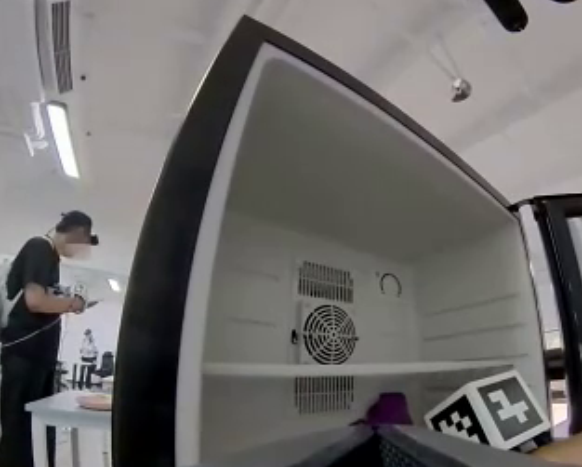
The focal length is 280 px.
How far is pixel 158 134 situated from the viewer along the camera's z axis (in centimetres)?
357.2

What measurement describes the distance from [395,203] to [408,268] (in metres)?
0.19

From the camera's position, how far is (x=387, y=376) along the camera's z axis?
363 millimetres

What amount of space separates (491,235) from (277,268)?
0.31 metres

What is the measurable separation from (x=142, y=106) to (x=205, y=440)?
3748 mm

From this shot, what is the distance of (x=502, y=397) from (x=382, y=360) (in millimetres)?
218

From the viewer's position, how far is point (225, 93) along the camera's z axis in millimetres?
156

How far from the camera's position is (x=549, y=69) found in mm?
1878

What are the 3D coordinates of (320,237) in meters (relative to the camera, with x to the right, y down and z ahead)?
(0.042, 0.005, 0.409)

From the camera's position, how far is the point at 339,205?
340mm

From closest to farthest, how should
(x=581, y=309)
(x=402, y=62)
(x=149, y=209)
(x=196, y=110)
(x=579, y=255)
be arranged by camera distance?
(x=149, y=209) → (x=196, y=110) → (x=581, y=309) → (x=579, y=255) → (x=402, y=62)

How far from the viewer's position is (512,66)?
79.83 inches

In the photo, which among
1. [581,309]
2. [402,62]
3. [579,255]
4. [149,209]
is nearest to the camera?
[149,209]

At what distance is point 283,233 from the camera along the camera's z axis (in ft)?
1.28

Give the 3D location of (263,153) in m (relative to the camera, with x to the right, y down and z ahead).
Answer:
(-0.027, -0.075, 0.272)

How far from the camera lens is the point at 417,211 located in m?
0.33

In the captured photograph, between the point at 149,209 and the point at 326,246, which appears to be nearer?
the point at 149,209

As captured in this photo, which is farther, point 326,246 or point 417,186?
point 326,246

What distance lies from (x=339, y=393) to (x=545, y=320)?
0.29 m

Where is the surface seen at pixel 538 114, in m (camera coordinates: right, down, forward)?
(2.601, -1.483, 2.289)

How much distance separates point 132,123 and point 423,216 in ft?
12.95

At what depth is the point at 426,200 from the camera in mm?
308

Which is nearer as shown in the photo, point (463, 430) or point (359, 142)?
point (463, 430)
